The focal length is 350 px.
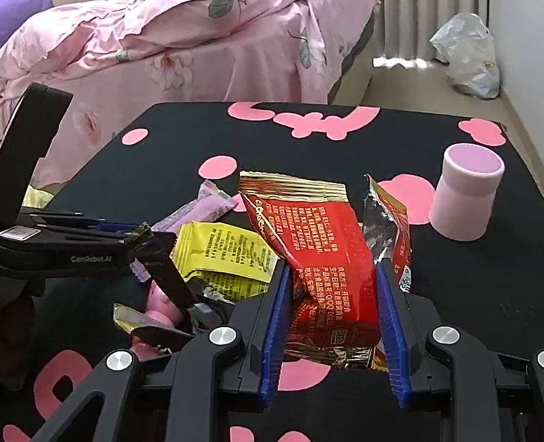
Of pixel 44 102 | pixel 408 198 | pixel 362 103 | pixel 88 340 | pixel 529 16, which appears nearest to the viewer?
pixel 44 102

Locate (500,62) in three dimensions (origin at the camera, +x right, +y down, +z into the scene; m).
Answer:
(1.177, -0.821, 1.397)

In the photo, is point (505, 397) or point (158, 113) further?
point (158, 113)

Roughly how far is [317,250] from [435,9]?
2253mm

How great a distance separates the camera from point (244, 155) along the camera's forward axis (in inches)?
15.05

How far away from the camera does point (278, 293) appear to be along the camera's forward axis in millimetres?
104

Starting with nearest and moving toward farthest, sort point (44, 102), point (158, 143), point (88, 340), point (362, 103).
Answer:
point (44, 102) → point (88, 340) → point (158, 143) → point (362, 103)

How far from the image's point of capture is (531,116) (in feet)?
3.387

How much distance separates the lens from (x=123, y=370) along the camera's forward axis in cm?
7.0

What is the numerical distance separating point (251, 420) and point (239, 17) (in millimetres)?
537

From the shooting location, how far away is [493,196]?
230mm

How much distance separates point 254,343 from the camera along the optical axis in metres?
0.082

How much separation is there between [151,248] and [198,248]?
3.0 cm

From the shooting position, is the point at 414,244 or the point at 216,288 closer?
the point at 216,288

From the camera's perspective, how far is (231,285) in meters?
0.201

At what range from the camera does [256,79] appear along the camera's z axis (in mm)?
543

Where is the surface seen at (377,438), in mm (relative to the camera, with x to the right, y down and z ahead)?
(51, 120, 156)

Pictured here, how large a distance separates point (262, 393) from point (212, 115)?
45.0 centimetres

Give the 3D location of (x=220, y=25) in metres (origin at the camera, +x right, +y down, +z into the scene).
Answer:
(-0.092, -0.302, 0.485)

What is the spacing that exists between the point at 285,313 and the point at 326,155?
0.287m

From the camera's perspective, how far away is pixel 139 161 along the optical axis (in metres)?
0.397

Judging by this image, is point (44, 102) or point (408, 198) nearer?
point (44, 102)

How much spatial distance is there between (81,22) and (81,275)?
0.750m
